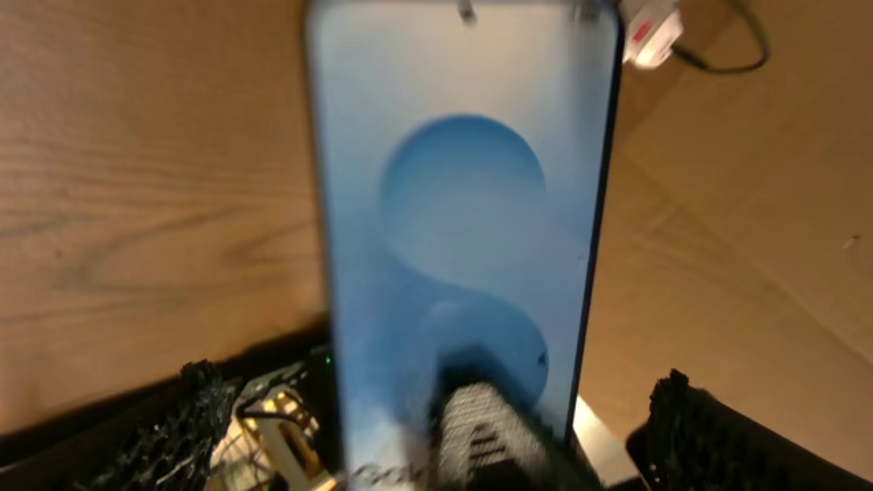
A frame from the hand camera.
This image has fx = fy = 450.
Relative to where the gripper currently aims, the phone at (465,87) lies 7 millimeters right and 60 millimeters up.
